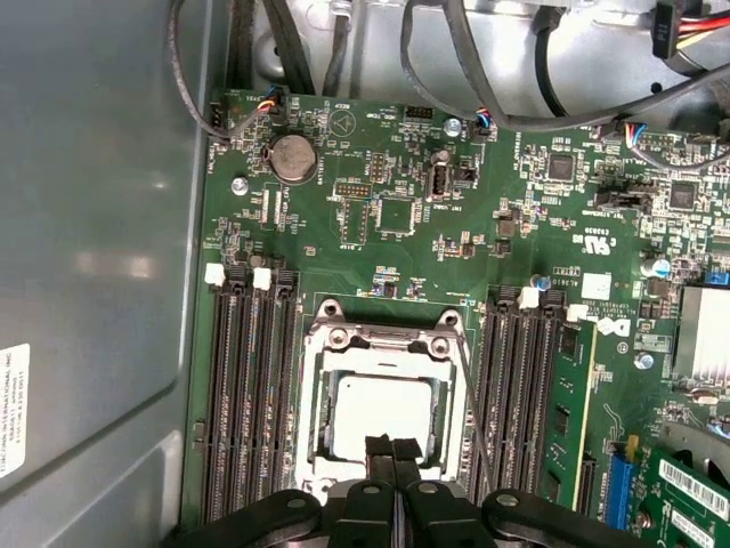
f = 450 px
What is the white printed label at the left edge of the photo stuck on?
The grey metal panel
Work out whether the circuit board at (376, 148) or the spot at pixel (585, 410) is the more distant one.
circuit board at (376, 148)
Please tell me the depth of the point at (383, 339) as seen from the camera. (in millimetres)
203
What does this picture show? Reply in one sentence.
A black robotic gripper is positioned over a green computer motherboard with a processor socket, memory slots and cables inside a metal case.
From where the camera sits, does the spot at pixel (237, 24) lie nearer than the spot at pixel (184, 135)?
Nope.
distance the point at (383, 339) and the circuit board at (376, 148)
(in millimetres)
87
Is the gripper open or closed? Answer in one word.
Closed
